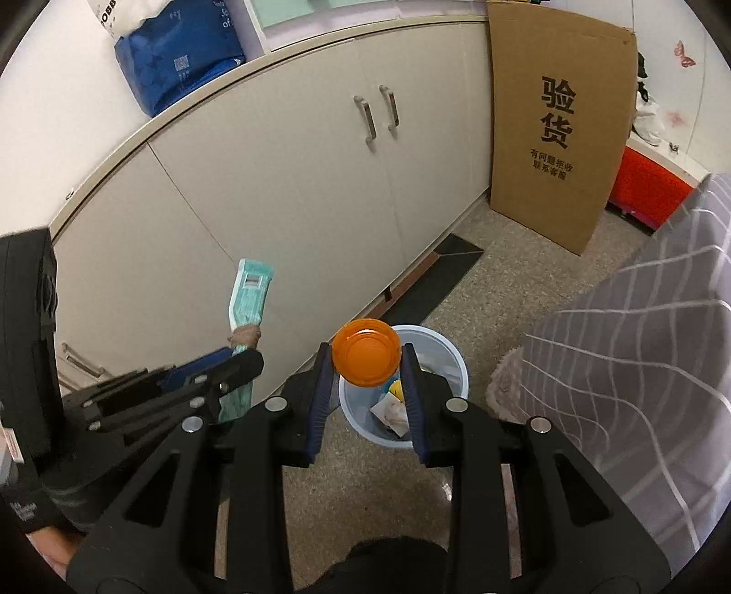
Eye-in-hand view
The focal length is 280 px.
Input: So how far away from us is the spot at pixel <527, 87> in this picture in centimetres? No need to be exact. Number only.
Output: 58
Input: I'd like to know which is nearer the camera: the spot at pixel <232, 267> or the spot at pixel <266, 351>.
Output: spot at pixel <232, 267>
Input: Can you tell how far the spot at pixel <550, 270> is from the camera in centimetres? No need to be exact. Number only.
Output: 85
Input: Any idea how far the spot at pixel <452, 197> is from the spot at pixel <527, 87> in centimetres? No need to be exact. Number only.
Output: 46
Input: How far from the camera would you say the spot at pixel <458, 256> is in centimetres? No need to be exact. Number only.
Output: 97
